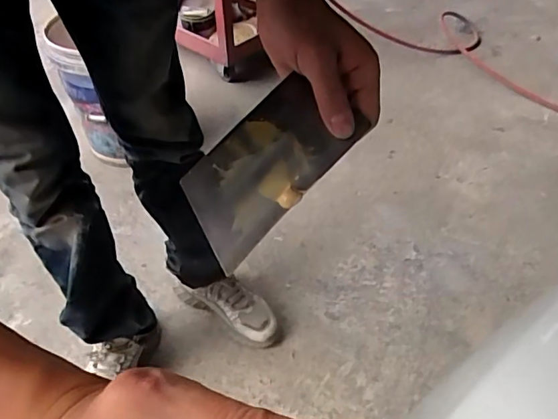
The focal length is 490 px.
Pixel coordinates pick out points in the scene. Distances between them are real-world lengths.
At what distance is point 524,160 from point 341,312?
2.375 feet

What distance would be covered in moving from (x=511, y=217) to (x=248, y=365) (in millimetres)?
732

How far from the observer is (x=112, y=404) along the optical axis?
0.501 feet

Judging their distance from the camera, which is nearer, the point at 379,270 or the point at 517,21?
the point at 379,270

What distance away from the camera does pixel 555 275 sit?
1.070m

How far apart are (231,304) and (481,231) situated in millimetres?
626

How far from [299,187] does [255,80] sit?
1.448 m

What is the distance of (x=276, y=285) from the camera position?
3.539ft

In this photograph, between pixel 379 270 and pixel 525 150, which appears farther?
pixel 525 150

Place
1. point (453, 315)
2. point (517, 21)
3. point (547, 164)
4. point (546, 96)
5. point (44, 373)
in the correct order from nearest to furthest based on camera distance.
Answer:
point (44, 373) < point (453, 315) < point (547, 164) < point (546, 96) < point (517, 21)

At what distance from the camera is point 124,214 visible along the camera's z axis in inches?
49.15

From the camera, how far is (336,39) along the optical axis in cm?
33.3

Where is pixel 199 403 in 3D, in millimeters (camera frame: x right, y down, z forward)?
(-24, 59, 150)

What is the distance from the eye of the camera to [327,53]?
327mm

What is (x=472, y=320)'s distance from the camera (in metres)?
1.027

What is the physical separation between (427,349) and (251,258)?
42.4cm

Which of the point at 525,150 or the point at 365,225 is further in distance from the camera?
the point at 525,150

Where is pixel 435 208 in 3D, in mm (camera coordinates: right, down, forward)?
(397, -3, 1246)

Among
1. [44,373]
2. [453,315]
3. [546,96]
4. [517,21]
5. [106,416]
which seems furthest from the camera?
[517,21]

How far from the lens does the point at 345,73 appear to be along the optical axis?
1.110 ft

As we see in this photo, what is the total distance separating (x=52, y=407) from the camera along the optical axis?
20.5 centimetres

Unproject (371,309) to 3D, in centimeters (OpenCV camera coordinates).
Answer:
(19.6, 21.1, 103.8)

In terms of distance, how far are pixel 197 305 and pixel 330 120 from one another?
0.785m
